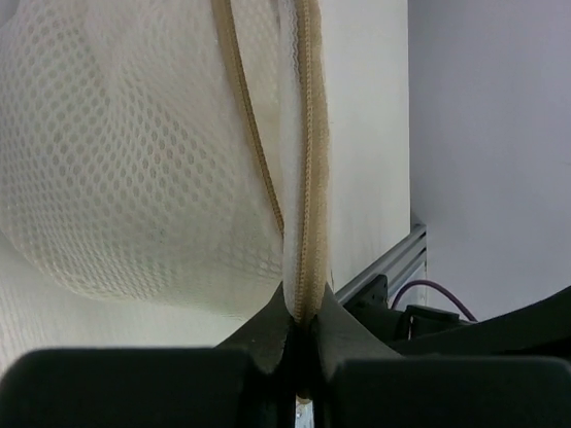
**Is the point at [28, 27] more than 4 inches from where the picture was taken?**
yes

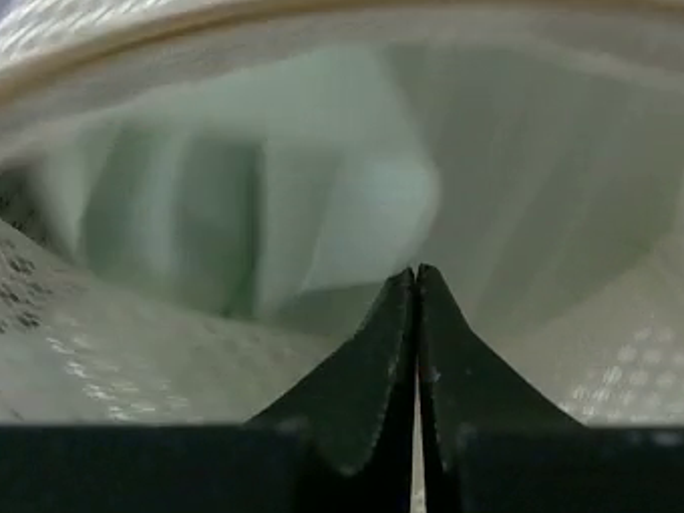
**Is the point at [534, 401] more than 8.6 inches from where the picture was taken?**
no

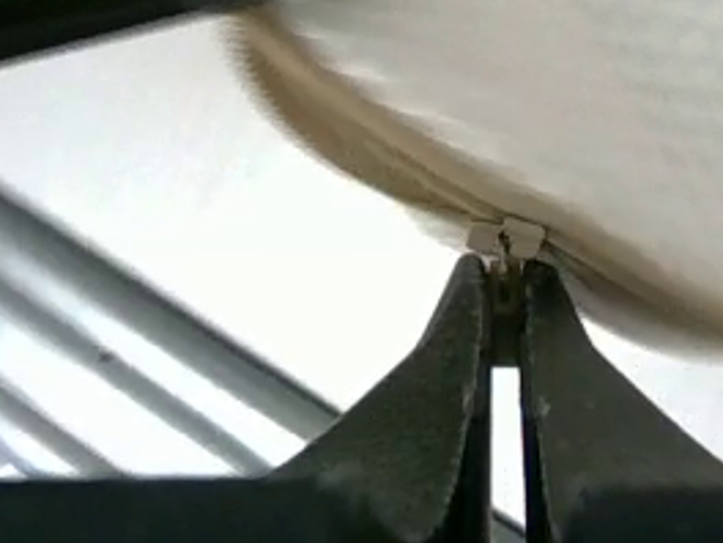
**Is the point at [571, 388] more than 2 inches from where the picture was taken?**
yes

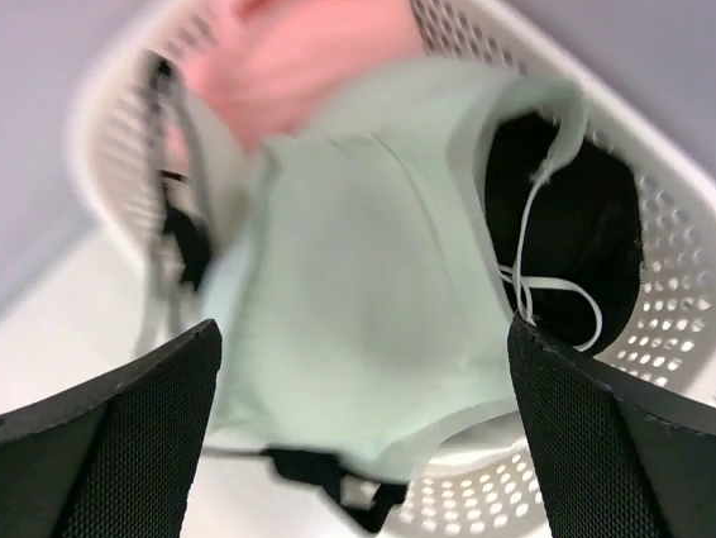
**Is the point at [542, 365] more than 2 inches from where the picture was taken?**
yes

